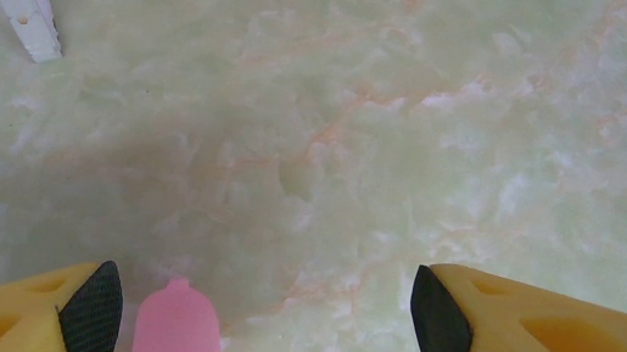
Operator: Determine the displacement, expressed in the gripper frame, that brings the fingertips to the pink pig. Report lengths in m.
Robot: 0.030 m to the left, then 0.069 m down, then 0.028 m forward.
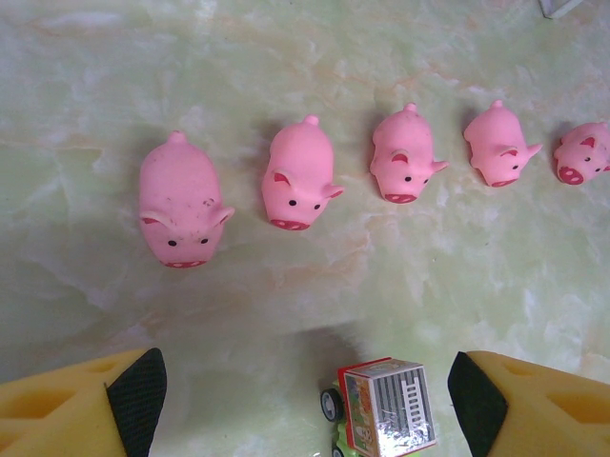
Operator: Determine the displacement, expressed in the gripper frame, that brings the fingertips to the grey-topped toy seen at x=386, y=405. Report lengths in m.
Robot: 0.028 m to the right, then 0.049 m down, then 0.018 m forward.
